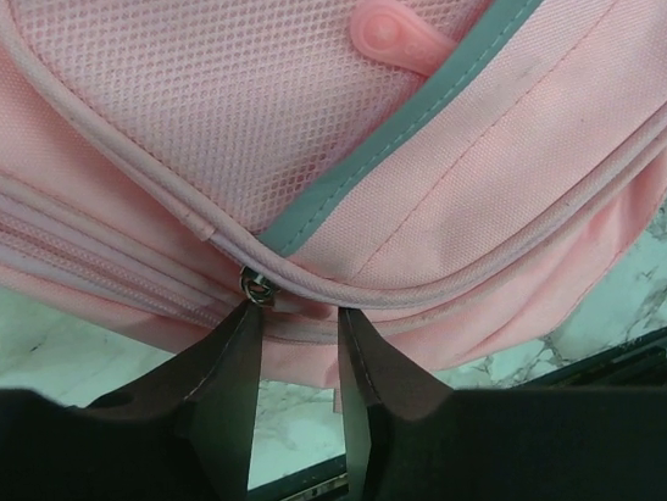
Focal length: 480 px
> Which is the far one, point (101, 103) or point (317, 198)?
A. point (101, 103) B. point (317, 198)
B
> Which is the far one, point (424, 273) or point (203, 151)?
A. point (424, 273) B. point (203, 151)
A
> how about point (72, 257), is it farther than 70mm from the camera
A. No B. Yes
B
